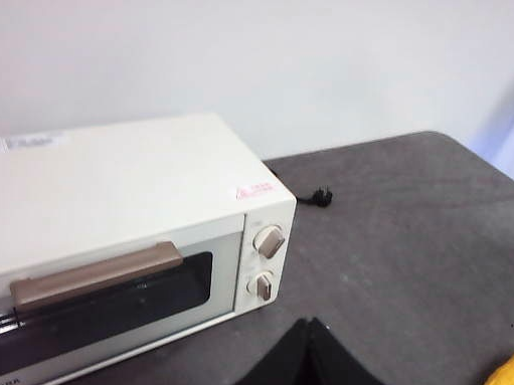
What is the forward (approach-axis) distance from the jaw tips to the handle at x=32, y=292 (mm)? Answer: 223 mm.
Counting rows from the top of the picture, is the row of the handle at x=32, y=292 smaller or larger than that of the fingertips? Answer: Smaller.
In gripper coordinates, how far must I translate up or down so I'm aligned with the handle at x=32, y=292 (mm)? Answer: 94 mm down.
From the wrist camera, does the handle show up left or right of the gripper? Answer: Left.
